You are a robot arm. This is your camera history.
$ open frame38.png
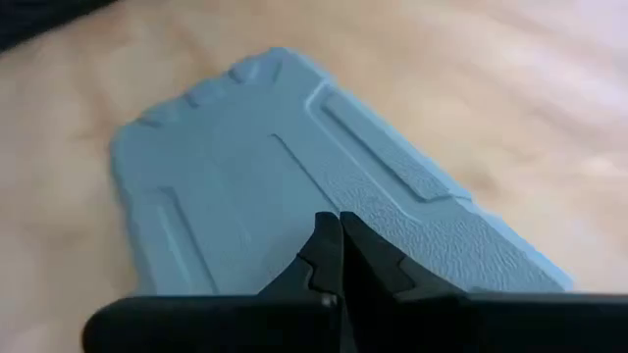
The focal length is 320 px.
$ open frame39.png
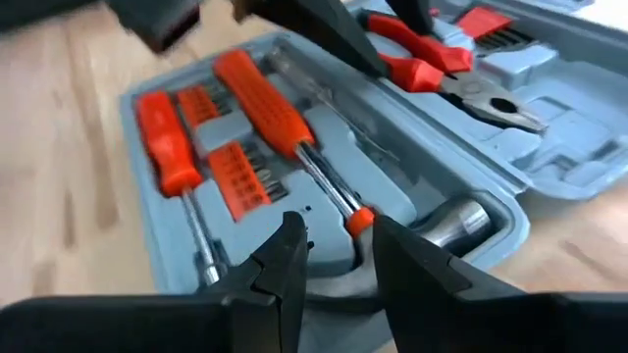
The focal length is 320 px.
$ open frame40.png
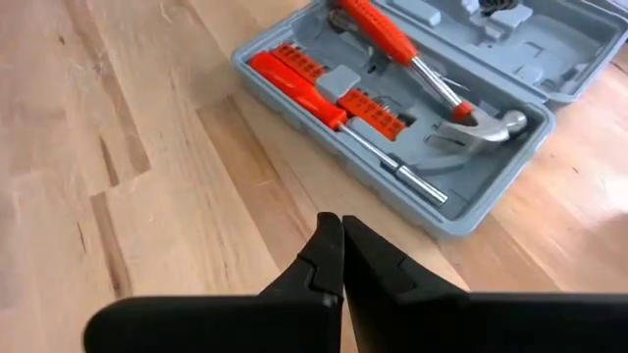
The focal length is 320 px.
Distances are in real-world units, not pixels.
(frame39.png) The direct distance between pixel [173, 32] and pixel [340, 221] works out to 108 mm.
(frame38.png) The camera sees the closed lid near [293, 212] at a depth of 120 mm.
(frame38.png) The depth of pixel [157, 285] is 109 mm.
